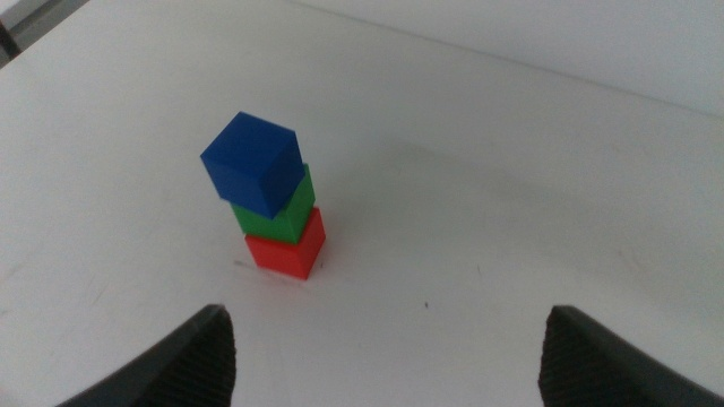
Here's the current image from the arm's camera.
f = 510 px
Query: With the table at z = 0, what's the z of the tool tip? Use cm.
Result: 29.6
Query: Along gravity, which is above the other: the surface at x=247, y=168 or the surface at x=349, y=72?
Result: surface at x=247, y=168
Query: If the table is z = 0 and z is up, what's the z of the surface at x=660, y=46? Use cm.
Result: 6.3
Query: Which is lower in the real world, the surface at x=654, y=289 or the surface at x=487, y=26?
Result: surface at x=654, y=289
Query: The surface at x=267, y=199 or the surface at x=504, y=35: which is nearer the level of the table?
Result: surface at x=504, y=35
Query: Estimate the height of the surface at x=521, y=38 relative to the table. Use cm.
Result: 3.5
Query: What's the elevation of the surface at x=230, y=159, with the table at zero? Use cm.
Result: 14.7
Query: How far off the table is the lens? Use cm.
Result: 41.1
